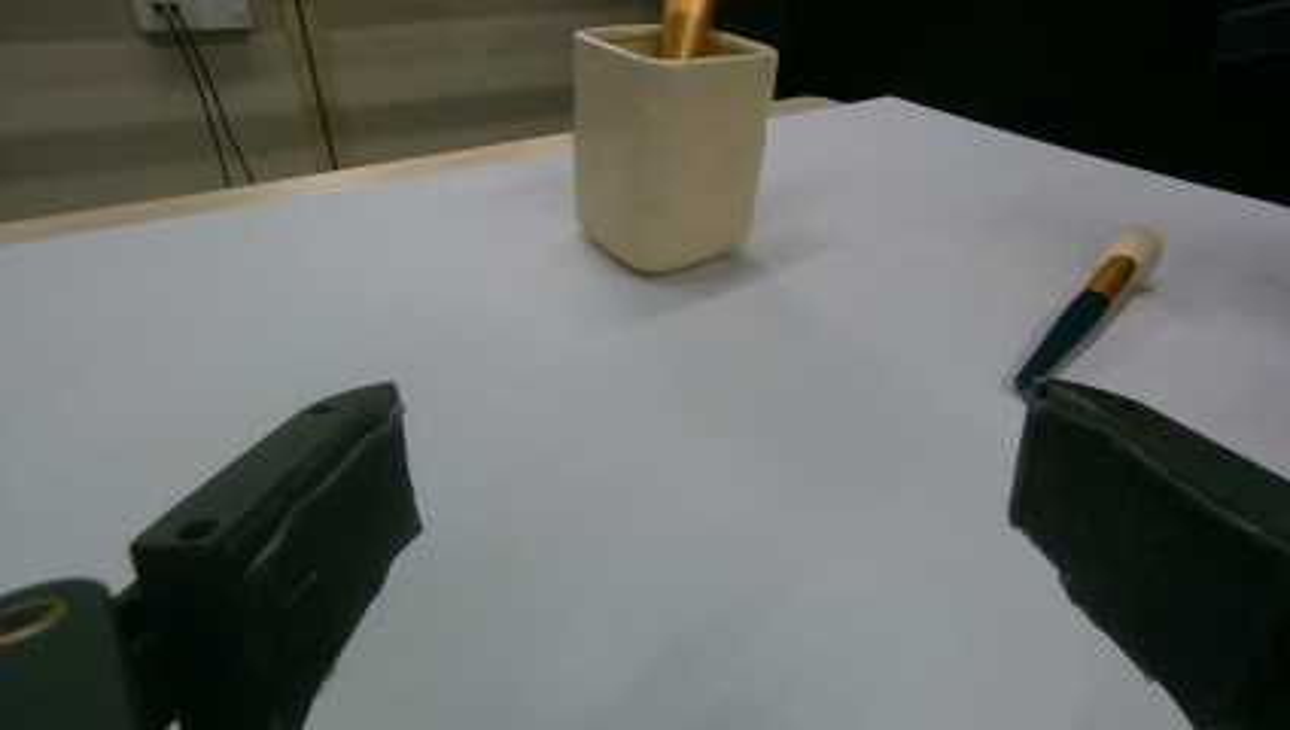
Would a ruler show the cup as wider than 200 millimetres? Yes or no? -> no
Depth to the gold ferrule at (686, 34), please. Answer in a sentence. -> The z-distance from the camera to the gold ferrule at (686, 34) is 337 millimetres.
Please report the distance between the lens and the cup. Answer in a sentence. -> The photo places the cup at a depth of 295 millimetres.
